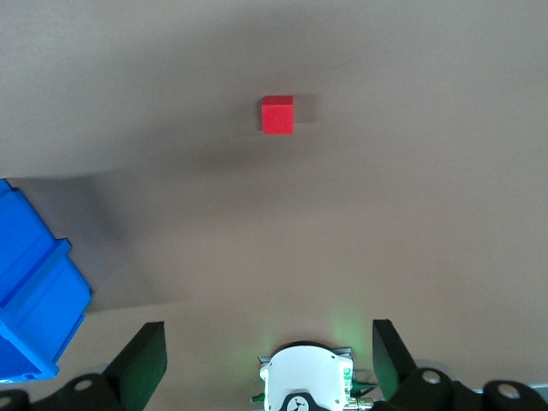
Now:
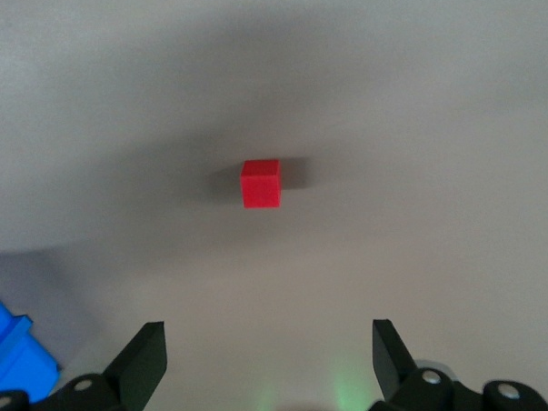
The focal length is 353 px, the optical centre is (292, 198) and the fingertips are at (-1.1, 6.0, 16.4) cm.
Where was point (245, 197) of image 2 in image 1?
[265, 123]
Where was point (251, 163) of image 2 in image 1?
[270, 97]
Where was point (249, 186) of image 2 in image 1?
[268, 114]
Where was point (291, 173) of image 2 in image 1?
[304, 106]
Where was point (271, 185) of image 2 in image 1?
[286, 115]
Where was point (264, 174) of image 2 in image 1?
[281, 103]
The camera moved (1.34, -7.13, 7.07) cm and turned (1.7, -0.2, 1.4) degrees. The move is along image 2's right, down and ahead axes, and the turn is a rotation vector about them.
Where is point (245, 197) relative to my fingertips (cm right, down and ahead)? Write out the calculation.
Same point in image 1: (265, 123)
Lens distortion: small
Without the rotation = (265, 123) rotated by (-1.7, 0.2, -1.4) degrees = (265, 135)
Disparity in y = 135 - 197 = -62 px
Pixels from centre = 135 - 198 = -63 px
Depth = (focal length * move down - pixels from centre * move ahead) / disparity = (353 * (-7.13) - (-63) * 7.07) / (-62) = (-2516.89 - (-445.41)) / (-62) = -2071.48 / (-62) = 33.4 cm
Right of the camera = (x - centre x) * depth / focal length = (245 - 292) * 33.4 / 353 = -4.4 cm
Down from the camera = (y - centre y) * depth / focal length = (197 - 198) * 33.4 / 353 = -0.1 cm
From the fingertips = (right, down, depth) - fingertips = (-4.4, -0.1, 33.4) - (-1.1, 6.0, 16.4) = (-3.3, -6.1, 17.0) cm
Between the fingers? no
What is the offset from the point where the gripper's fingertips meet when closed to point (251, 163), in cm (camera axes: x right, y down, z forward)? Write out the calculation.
Same point in image 1: (270, 97)
Lens distortion: small
Without the rotation = (270, 97) rotated by (-1.7, 0.2, -1.4) degrees = (269, 109)
Disparity in y = 109 - 163 = -54 px
Pixels from centre = 109 - 198 = -89 px
Depth = (focal length * move down - pixels from centre * move ahead) / disparity = (353 * (-7.13) - (-89) * 7.07) / (-54) = (-2516.89 - (-629.23)) / (-54) = -1887.66 / (-54) = 35.0 cm
Right of the camera = (x - centre x) * depth / focal length = (251 - 292) * 35.0 / 353 = -4.1 cm
Down from the camera = (y - centre y) * depth / focal length = (163 - 198) * 35.0 / 353 = -3.5 cm
From the fingertips = (right, down, depth) - fingertips = (-4.1, -3.5, 35.0) - (-1.1, 6.0, 16.4) = (-3.0, -9.5, 18.6) cm
Between the fingers? no
